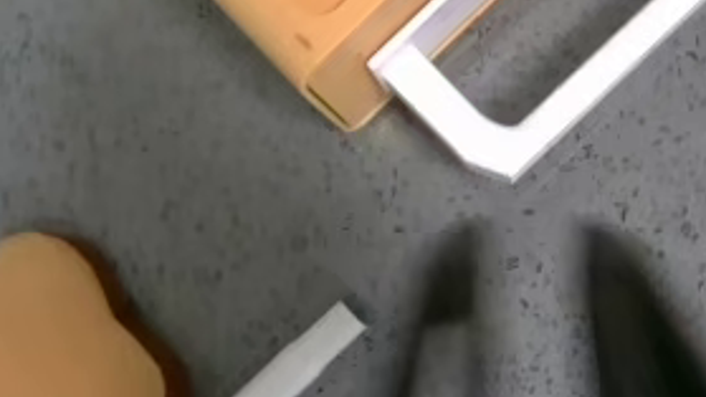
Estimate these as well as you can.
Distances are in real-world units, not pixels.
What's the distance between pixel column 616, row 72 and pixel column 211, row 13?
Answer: 15.7 cm.
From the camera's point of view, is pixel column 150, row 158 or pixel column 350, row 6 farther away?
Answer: Pixel column 150, row 158.
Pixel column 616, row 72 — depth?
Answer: 25.3 cm.
